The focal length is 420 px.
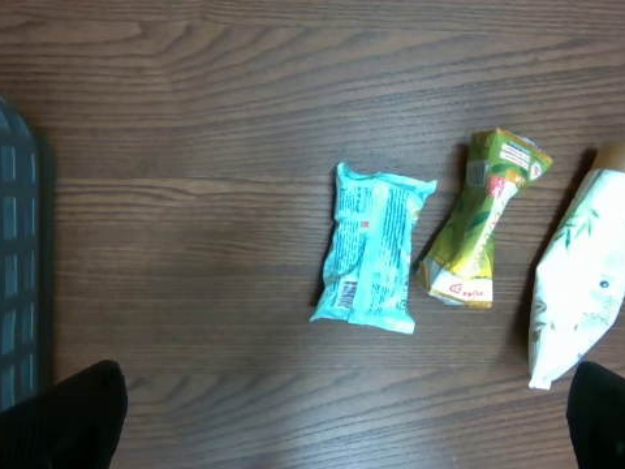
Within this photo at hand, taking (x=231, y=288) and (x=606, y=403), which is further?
(x=231, y=288)

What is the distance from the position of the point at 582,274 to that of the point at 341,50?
0.868 feet

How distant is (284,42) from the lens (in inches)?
13.56

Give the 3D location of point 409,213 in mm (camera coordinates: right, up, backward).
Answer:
(75, 16, -320)

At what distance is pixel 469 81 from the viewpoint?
0.346m

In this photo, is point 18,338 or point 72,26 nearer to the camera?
point 18,338

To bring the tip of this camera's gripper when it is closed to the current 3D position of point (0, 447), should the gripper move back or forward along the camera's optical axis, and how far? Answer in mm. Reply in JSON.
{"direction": "back", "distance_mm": 28}

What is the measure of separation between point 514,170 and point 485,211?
3.6cm

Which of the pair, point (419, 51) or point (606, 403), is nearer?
point (606, 403)

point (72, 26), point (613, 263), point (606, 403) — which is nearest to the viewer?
point (606, 403)

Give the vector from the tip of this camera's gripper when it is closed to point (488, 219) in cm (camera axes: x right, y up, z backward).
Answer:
(11.8, 4.4, -19.2)

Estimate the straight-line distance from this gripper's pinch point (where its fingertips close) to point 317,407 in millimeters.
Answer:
289

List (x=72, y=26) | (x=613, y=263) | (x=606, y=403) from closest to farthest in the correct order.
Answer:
1. (x=606, y=403)
2. (x=613, y=263)
3. (x=72, y=26)

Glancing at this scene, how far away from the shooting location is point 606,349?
1.177ft

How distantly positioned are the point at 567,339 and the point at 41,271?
401 millimetres

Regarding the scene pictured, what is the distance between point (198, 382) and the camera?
0.359 metres

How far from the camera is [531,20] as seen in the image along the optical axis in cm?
34.4

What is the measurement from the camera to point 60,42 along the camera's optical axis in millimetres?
345

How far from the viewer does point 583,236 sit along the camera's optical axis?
1.052ft

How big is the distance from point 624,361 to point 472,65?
0.969 feet

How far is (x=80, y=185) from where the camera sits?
350 millimetres

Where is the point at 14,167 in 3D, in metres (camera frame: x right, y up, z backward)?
(-0.189, 0.043, -0.280)

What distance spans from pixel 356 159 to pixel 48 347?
0.291 m

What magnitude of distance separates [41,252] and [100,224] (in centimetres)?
4.6

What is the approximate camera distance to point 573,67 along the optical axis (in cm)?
34.6

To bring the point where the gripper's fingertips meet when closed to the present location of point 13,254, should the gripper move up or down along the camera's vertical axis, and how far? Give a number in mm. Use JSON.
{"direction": "up", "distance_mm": 21}

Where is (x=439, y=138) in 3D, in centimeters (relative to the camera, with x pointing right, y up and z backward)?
(10.7, 8.0, -34.9)
